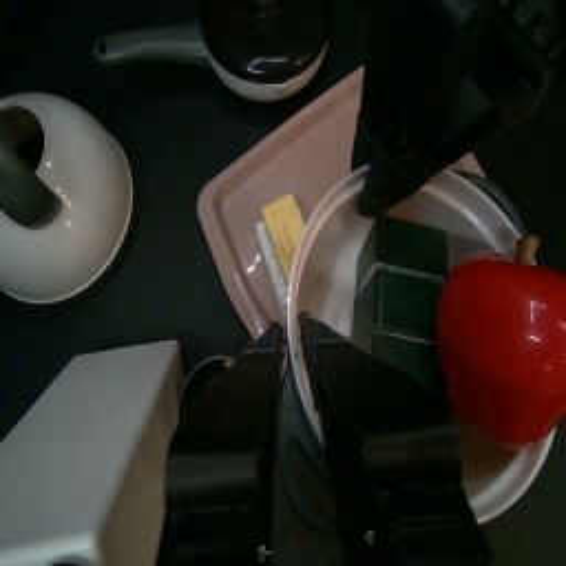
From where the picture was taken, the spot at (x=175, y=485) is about 0.069 meters away.
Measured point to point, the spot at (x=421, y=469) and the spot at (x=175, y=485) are 0.050 meters apart.
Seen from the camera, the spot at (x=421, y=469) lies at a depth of 0.071 meters.
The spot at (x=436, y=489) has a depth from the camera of 0.071 meters.
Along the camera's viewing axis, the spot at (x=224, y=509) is 0.069 meters out.
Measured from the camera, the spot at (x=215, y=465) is 0.070 meters away.
